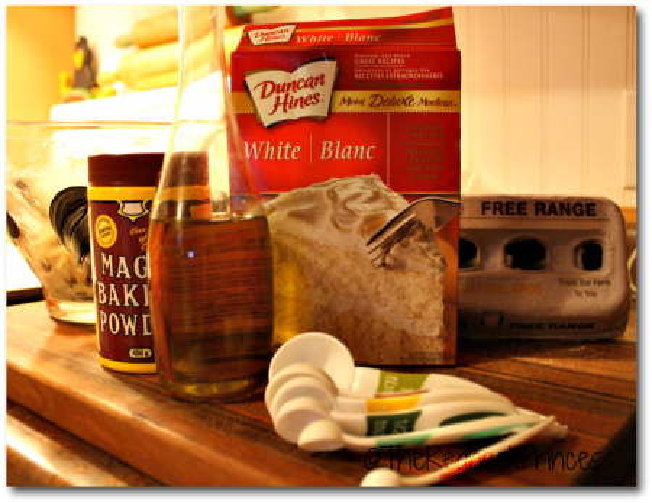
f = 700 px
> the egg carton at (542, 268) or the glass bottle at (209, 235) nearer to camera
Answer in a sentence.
Between the egg carton at (542, 268) and the glass bottle at (209, 235), the one more in the foreground is the glass bottle.
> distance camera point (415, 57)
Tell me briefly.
The camera sees point (415, 57) at a depth of 40.8 cm.
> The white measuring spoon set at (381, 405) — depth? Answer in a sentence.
The z-distance from the camera to the white measuring spoon set at (381, 405) is 32.8 cm.
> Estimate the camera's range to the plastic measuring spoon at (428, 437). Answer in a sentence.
From where the picture was taken, the plastic measuring spoon at (428, 437) is about 31.1 cm away.
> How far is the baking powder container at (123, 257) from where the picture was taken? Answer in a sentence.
The distance between the lens and the baking powder container at (123, 257) is 40.1 cm.
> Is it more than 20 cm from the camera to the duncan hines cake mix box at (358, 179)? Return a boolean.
true
